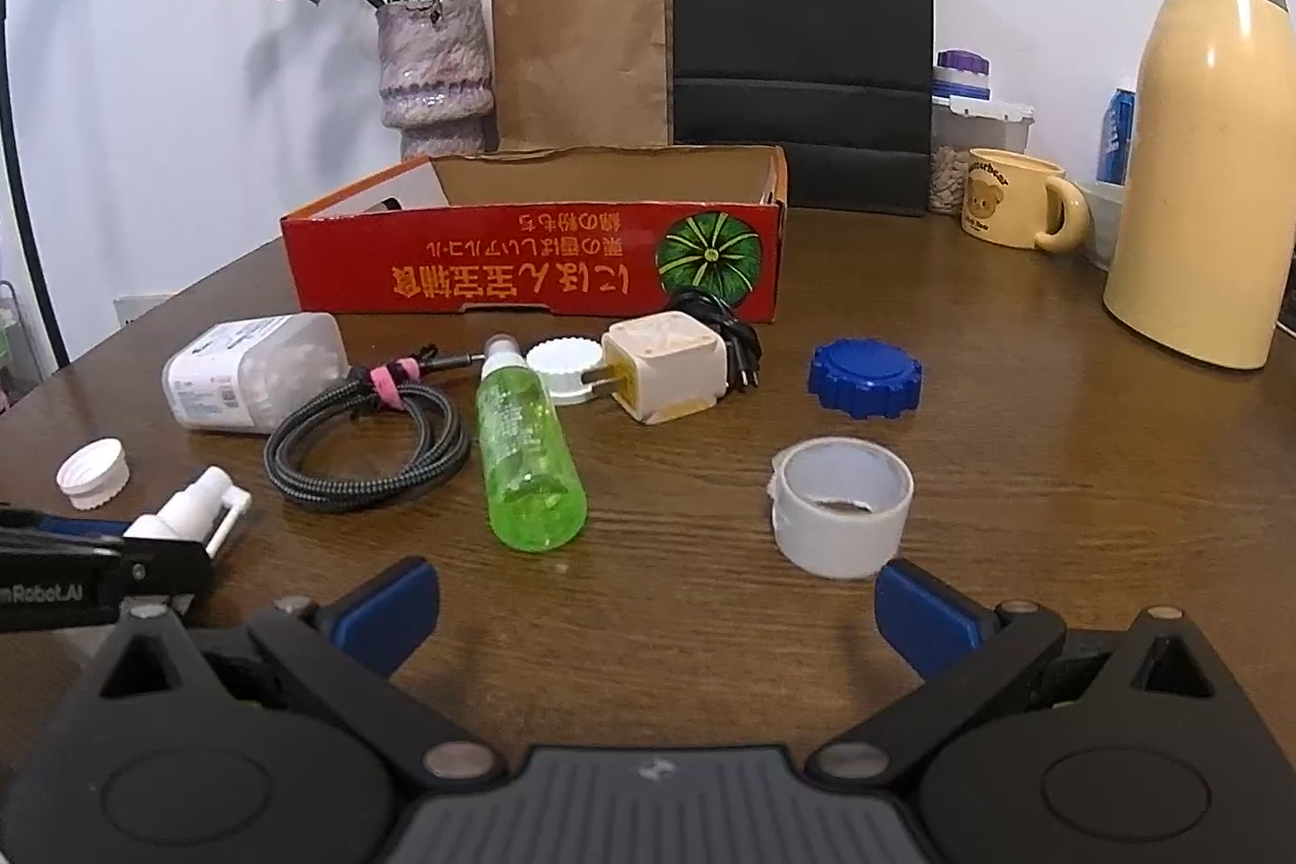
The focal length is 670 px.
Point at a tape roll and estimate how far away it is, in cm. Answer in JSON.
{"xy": [829, 485], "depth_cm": 22.9}
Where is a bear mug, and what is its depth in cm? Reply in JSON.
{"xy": [1019, 200], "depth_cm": 50.9}
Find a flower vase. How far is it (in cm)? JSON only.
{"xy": [434, 61], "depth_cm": 62.2}
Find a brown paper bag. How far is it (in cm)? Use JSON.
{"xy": [579, 33], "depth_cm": 63.6}
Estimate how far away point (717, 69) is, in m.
0.589
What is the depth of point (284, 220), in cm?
38.7
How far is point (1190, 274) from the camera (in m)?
0.319
